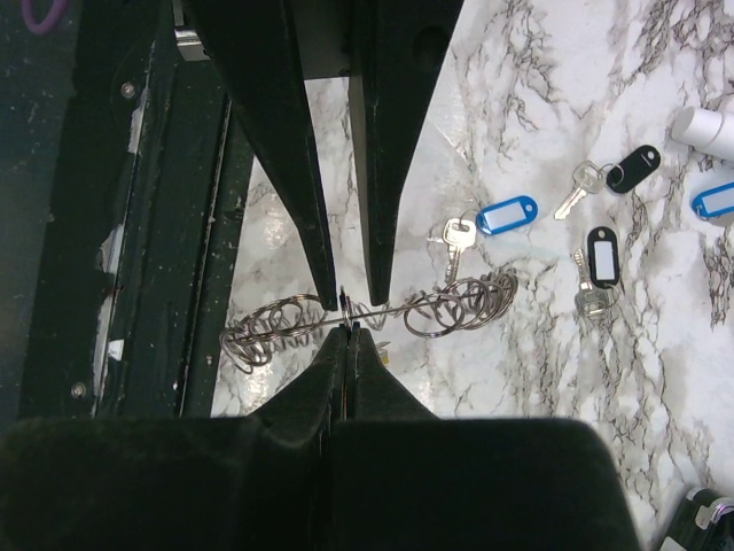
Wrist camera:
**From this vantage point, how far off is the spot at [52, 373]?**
Approximately 0.351m.

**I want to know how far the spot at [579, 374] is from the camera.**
About 0.347m from the camera.

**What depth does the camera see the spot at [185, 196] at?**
Around 0.356m.

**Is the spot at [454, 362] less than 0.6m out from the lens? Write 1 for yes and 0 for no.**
1

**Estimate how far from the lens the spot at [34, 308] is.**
The spot at [34, 308] sits about 0.352m away.

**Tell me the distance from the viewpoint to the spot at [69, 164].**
The depth is 0.355m.

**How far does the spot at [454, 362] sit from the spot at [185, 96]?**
~0.299m

